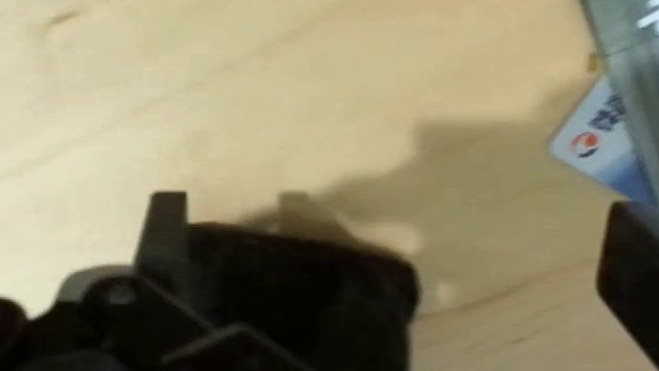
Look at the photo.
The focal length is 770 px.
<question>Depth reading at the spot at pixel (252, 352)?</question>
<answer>3.7 inches</answer>
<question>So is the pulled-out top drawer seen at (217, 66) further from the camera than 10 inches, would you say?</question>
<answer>No</answer>
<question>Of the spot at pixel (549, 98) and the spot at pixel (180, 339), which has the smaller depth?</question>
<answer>The spot at pixel (180, 339)</answer>
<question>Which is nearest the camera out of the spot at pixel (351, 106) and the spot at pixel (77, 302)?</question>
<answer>The spot at pixel (77, 302)</answer>
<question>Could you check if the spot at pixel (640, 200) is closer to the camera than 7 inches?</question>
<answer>No</answer>
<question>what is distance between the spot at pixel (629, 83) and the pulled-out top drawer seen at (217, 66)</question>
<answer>4.9 inches</answer>
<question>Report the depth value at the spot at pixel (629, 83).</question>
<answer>9.4 inches</answer>
